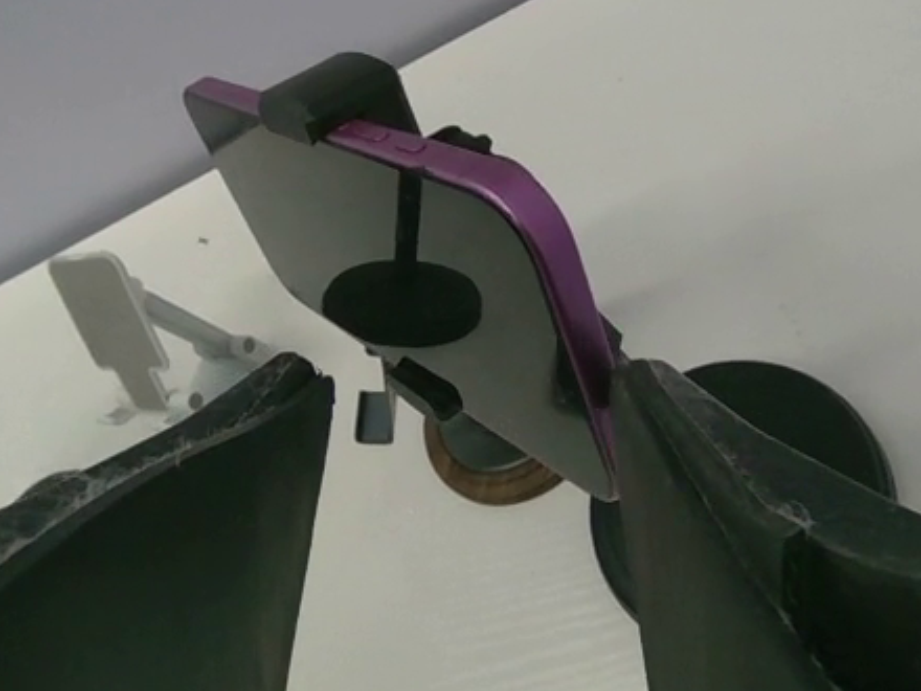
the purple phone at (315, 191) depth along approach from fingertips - 5.0 centimeters
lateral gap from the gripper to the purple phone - left: 3.2 centimeters
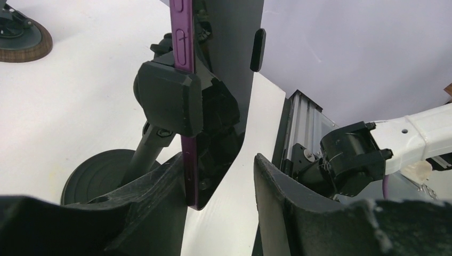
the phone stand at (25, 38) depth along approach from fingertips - 19.5 centimeters
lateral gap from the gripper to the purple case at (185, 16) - left: 0.9 centimeters
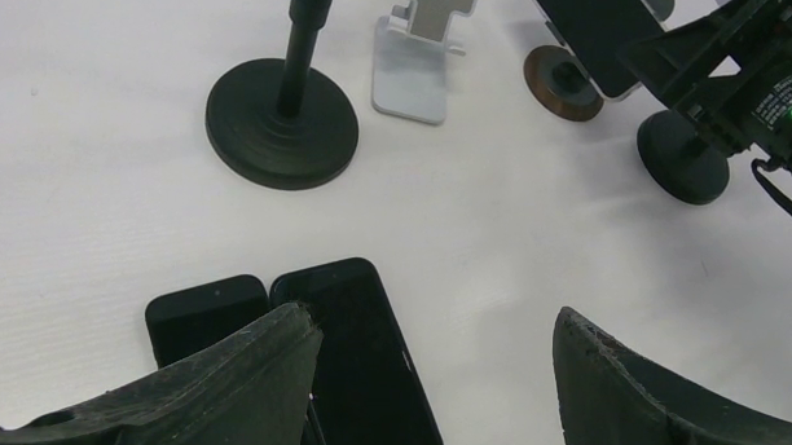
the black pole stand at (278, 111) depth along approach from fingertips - 25.7 centimeters
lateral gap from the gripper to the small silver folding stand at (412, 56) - left: 3.3 centimeters
